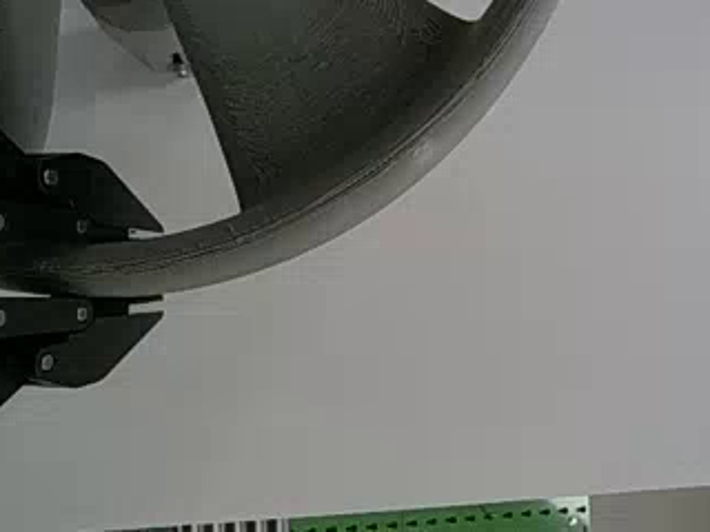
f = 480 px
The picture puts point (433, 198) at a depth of thirty-one centimetres.
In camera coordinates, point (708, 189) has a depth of thirty-four centimetres.
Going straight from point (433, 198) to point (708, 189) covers twenty centimetres.
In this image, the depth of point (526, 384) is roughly thirty-two centimetres.
